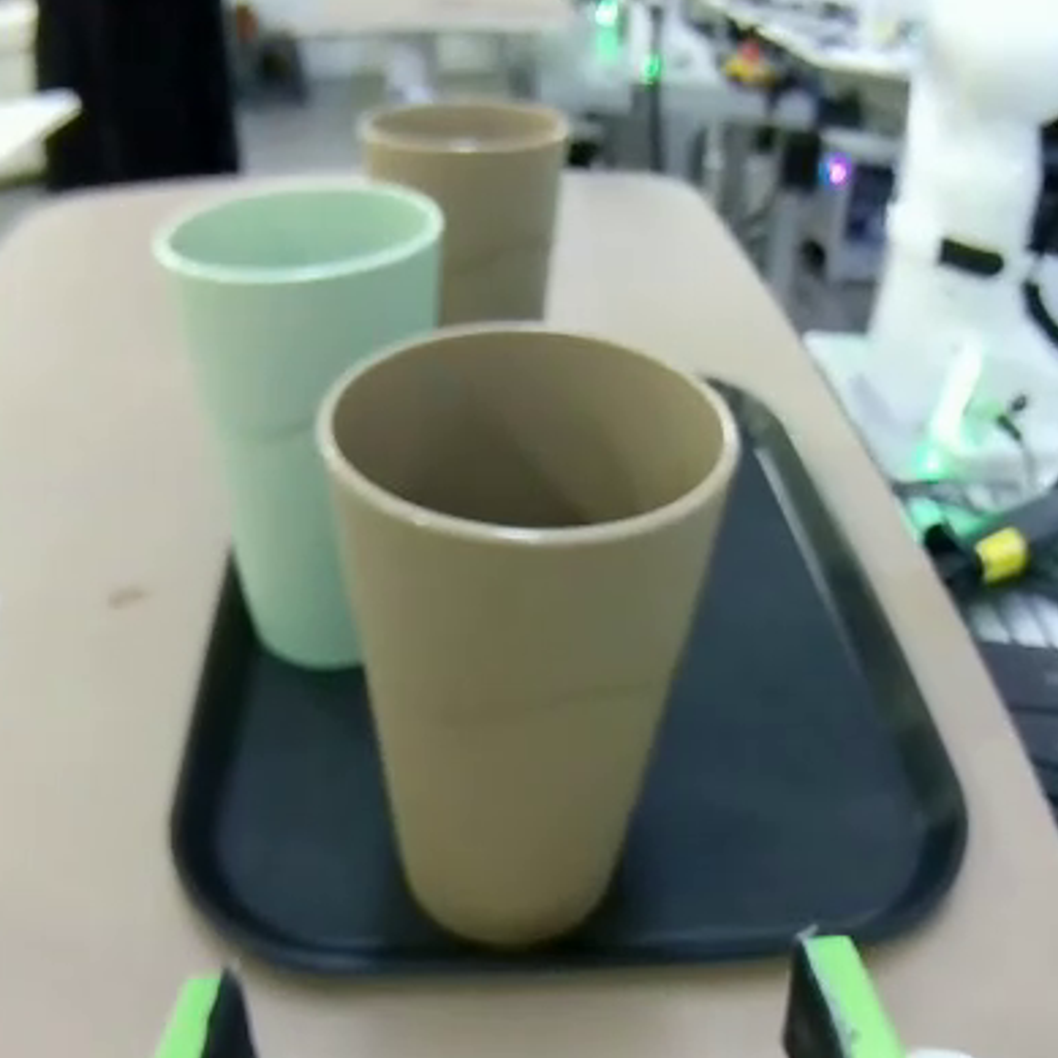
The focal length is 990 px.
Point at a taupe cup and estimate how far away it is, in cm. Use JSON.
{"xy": [526, 474], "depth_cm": 24.7}
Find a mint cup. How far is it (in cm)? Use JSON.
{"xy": [303, 278], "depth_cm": 25.2}
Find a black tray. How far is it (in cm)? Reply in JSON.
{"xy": [803, 795], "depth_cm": 32.2}
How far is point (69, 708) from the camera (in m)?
0.36
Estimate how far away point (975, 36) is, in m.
0.52
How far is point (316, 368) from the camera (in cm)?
27.3
